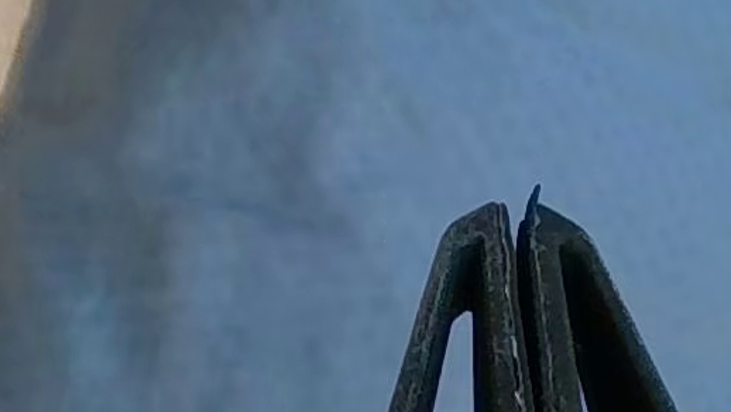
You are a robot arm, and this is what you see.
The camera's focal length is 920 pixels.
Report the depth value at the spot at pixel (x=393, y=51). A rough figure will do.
22cm
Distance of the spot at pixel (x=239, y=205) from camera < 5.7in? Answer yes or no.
No
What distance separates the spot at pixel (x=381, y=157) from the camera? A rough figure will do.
22cm
